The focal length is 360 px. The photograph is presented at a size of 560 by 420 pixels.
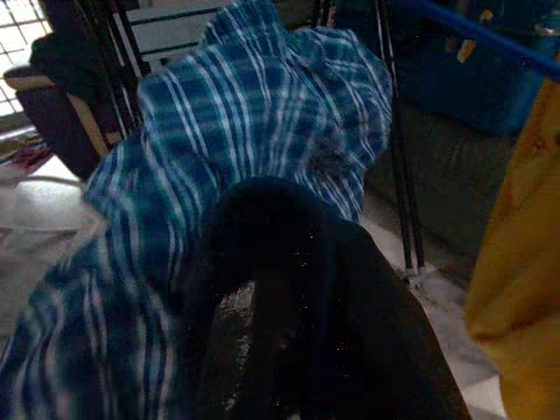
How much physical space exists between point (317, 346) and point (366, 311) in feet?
0.034

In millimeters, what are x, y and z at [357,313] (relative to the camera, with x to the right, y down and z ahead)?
(13, 18, 60)

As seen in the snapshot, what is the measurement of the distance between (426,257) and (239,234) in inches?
35.99

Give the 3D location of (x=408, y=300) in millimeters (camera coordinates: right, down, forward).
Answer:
(23, 17, 65)

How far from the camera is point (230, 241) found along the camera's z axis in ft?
0.242

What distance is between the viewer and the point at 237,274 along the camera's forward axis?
0.069 meters

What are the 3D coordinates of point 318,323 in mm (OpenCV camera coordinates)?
(6, 19, 61)

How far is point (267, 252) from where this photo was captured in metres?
0.072

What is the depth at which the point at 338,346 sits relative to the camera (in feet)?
0.198

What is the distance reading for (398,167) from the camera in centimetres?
78.3

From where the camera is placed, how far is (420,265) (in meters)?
0.804

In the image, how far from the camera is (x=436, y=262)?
891mm

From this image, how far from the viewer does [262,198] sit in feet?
0.254

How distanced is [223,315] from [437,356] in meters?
0.037

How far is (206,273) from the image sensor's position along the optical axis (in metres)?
0.070
